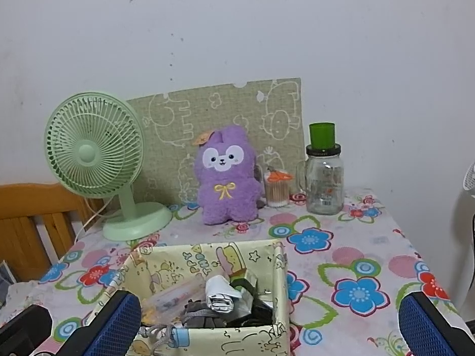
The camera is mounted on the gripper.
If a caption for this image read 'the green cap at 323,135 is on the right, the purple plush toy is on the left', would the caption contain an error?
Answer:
no
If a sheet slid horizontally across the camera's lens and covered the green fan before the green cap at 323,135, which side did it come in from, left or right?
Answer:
left
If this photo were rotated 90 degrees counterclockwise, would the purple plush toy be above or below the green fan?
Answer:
above
